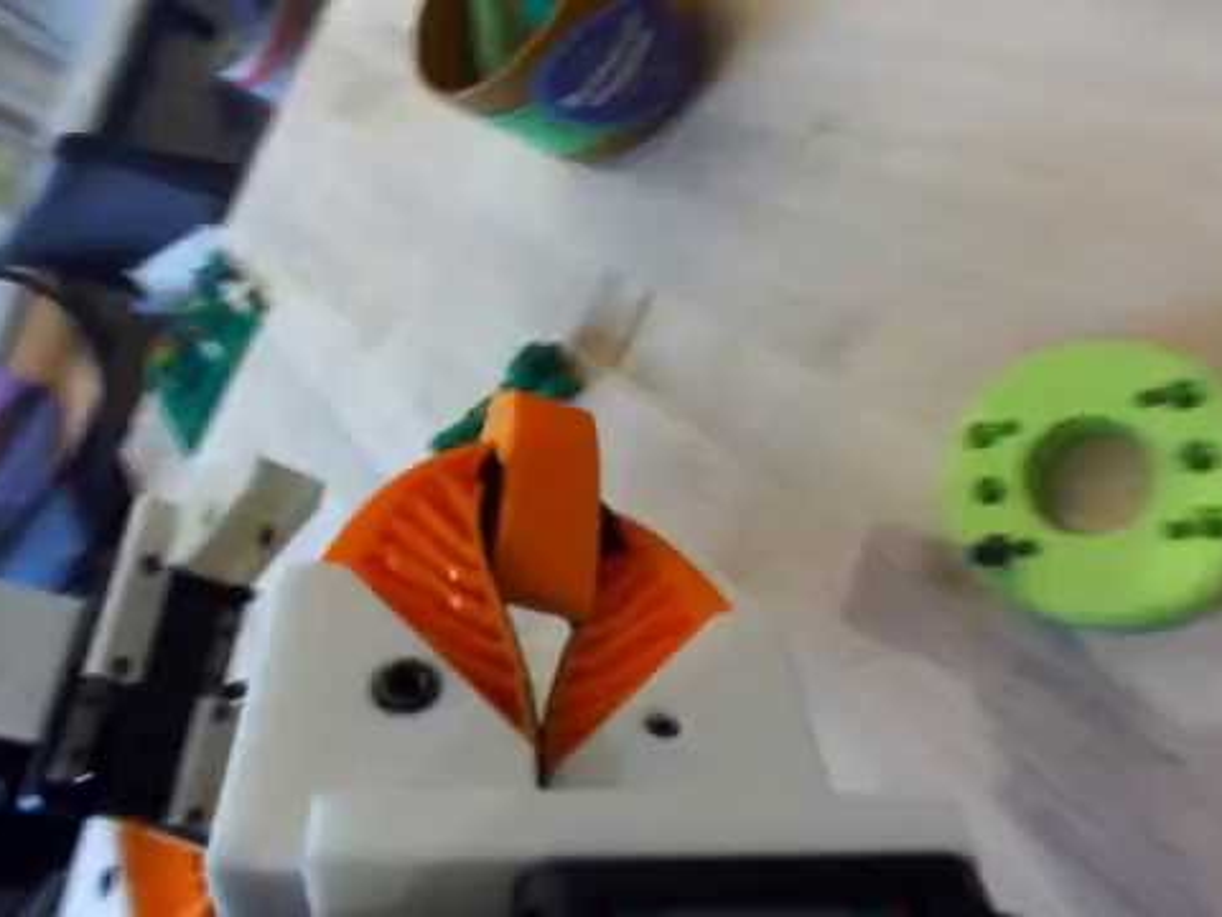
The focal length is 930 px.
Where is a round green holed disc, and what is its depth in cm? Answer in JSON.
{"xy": [1139, 574], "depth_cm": 26.2}
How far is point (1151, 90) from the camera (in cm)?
31.9
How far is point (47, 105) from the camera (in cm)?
206.7
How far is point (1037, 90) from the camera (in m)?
0.349
